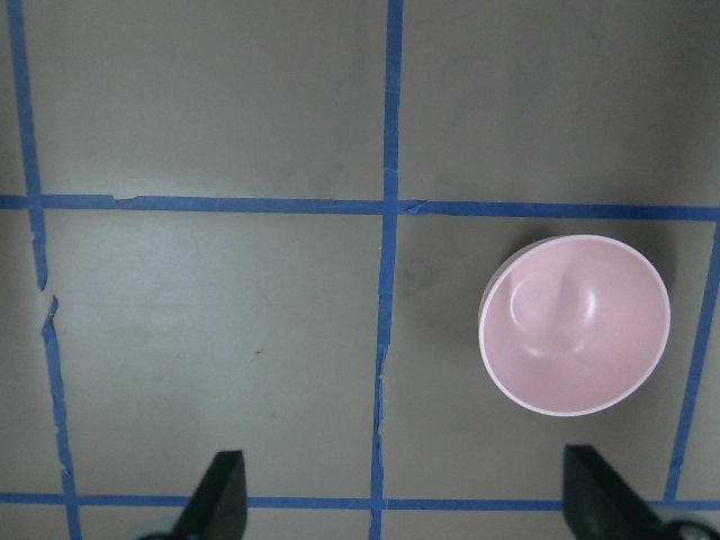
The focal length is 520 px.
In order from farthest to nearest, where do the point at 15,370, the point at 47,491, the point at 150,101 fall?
1. the point at 47,491
2. the point at 15,370
3. the point at 150,101

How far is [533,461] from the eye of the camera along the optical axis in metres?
0.412

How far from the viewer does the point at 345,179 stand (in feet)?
1.165

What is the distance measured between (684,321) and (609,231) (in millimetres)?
93

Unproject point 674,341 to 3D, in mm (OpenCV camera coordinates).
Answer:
(234, 52, 389)

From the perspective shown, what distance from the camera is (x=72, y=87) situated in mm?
338

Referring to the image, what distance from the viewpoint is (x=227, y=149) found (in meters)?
0.349

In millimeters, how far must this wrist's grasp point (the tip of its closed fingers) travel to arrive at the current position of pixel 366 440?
255

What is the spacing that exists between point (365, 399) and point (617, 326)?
7.36 inches

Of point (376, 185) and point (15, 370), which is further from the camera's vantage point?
point (15, 370)

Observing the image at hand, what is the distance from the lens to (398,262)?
1.215ft

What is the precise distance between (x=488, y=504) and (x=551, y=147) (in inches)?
11.06

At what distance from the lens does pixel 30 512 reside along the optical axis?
41.8 cm

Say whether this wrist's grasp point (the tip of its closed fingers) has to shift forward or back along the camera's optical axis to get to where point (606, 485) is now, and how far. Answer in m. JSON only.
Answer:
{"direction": "back", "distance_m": 0.039}

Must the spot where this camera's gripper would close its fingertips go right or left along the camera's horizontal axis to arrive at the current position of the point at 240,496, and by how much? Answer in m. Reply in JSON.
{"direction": "left", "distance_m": 0.045}

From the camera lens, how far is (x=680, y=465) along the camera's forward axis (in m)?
0.415

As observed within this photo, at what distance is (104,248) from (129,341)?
0.071 metres

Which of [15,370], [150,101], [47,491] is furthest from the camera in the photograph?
[47,491]

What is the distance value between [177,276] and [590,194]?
294 millimetres

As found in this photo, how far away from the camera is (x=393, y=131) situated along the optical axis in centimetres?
34.8

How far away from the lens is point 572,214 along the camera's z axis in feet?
1.192

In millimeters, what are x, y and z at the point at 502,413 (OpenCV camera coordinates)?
(108, 109, 402)

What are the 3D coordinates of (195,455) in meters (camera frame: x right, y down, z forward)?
(-0.129, 0.143, 0.406)

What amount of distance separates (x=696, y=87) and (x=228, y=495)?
0.377m

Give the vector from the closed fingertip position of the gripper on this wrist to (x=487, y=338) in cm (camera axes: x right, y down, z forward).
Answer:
(7.2, -1.4, 18.8)

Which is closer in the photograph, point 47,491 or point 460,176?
point 460,176

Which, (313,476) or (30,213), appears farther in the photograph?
(313,476)
